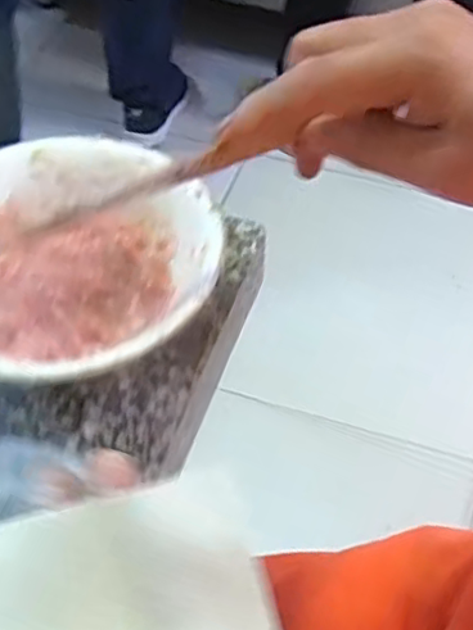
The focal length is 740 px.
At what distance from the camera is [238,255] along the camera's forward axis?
0.411m

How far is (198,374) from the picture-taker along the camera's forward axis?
14.21 inches

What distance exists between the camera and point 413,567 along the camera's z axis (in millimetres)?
495

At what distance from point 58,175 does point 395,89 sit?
192 mm

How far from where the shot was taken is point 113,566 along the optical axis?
189mm

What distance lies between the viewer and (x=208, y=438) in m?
1.219

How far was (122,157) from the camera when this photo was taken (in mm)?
387

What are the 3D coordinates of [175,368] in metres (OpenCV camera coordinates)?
(-0.030, 0.028, 0.362)

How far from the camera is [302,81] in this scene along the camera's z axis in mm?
272

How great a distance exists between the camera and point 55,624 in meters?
0.188

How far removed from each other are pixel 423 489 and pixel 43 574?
1075 millimetres

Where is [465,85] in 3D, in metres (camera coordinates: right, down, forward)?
(0.078, -0.076, 0.256)

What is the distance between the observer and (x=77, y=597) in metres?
0.189

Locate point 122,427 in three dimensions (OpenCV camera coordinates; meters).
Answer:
(-0.053, 0.054, 0.340)
